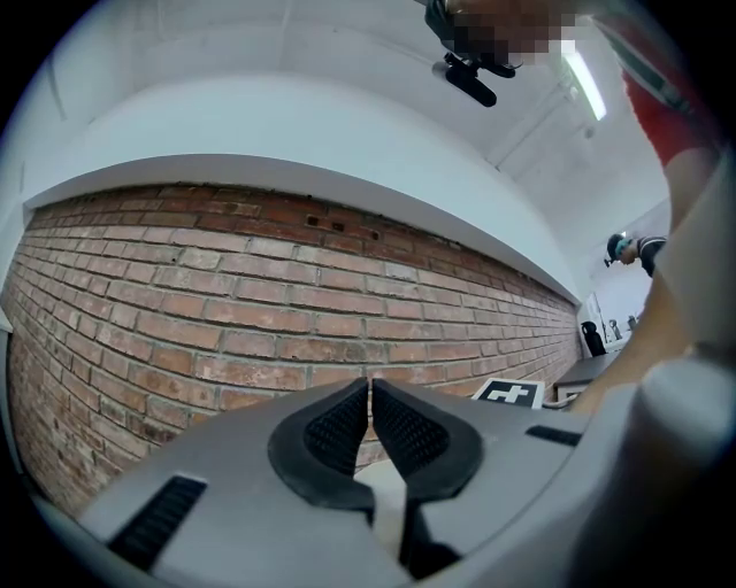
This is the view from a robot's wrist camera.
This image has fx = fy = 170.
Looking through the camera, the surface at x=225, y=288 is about 33.3 centimetres away.
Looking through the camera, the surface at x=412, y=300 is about 50.8 centimetres away.
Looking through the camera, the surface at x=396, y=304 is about 48.2 centimetres away.
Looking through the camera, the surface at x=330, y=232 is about 48.9 centimetres away.
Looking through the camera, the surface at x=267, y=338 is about 33.4 centimetres away.
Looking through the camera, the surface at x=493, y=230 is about 62.2 centimetres away.
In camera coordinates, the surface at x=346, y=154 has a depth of 44.0 centimetres.
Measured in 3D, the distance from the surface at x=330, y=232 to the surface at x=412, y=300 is 31.6 centimetres.
